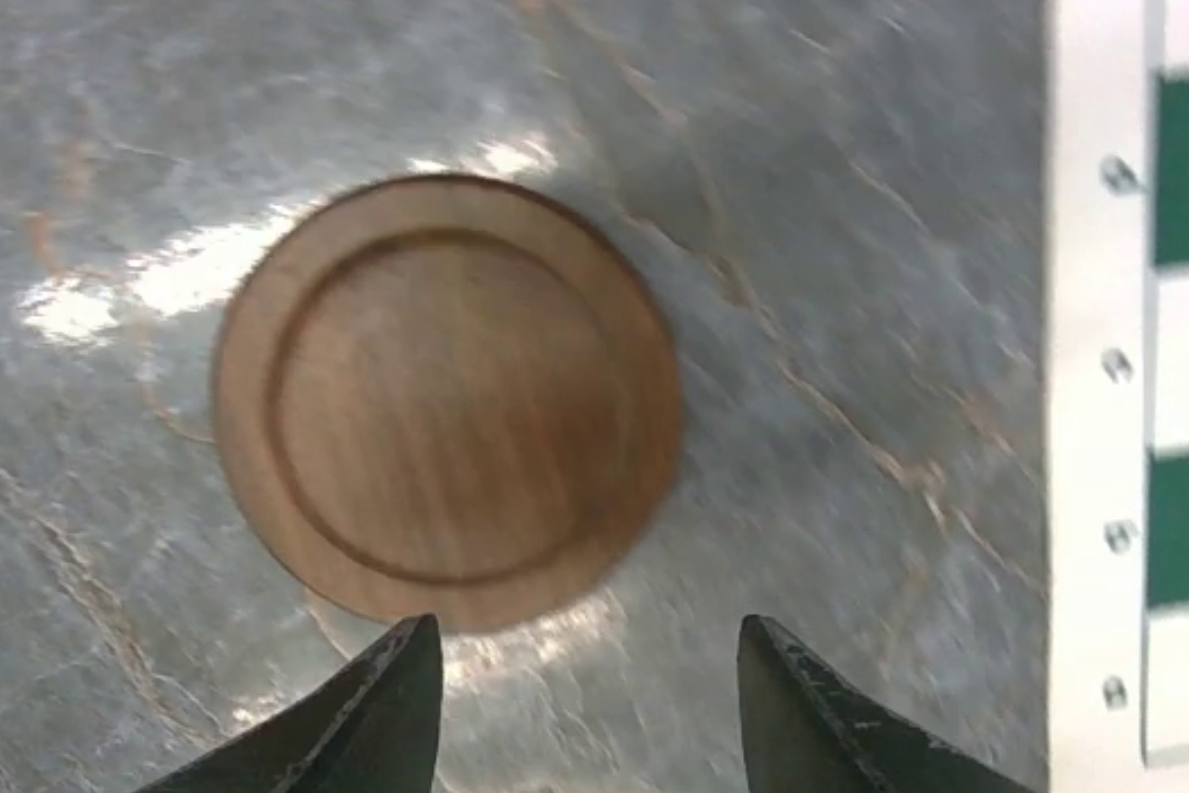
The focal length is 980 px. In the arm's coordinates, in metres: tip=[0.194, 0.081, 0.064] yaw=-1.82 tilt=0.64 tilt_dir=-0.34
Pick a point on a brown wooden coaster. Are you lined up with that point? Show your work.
Brown wooden coaster: at (448, 371)
Going straight down, the gripper lands at: (571, 555)
Gap right in the picture ≈ -0.024 m
Gap up in the picture ≈ 0.036 m
Picture right, in the arm's axes = (cos(yaw), sin(yaw)) = (cos(-1.82), sin(-1.82)) = (-0.247, -0.969)
Picture up, in the arm's axes = (-sin(yaw), cos(yaw)) = (0.969, -0.247)
Move = gap right · picture right + gap up · picture up = -0.024 · (-0.247, -0.969) + 0.036 · (0.969, -0.247) = (0.041, 0.014) m
New position = tip + move = (0.194, 0.081) + (0.041, 0.014) = (0.235, 0.095) m
Distance to move = √(0.041² + 0.014²) = 0.043 m
Lined up (within 0.02 m)? 0.043 ≥ 0.02, so no
